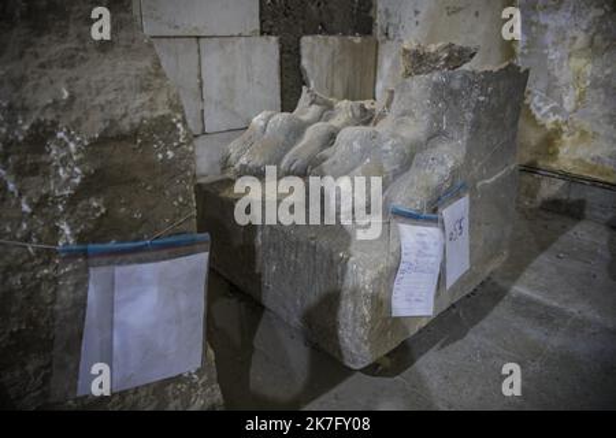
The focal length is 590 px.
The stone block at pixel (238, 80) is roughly 0.37 m across.
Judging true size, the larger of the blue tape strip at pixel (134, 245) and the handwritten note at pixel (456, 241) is the blue tape strip.
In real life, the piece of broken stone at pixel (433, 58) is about 0.24 m long.
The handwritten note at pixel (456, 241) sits 1.57 m from the camera.
